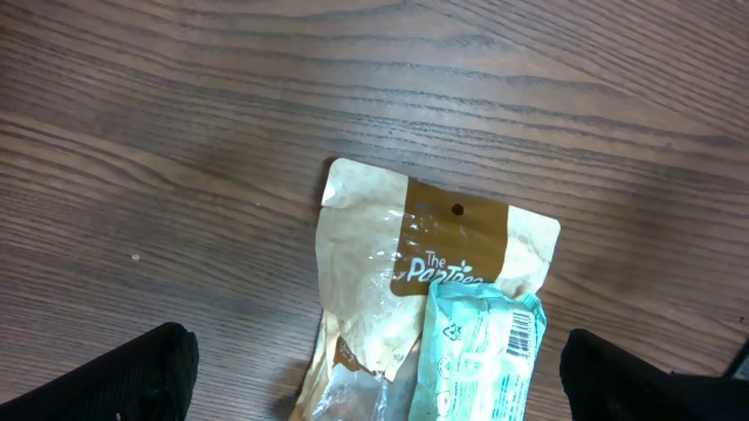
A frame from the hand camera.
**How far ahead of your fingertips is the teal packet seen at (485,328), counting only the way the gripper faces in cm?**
8.1

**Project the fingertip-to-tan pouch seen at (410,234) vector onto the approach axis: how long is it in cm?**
10.3

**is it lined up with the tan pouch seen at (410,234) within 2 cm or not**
No

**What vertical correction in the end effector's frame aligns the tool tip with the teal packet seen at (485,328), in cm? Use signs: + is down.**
7.0

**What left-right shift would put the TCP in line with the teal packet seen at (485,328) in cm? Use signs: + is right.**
5.8

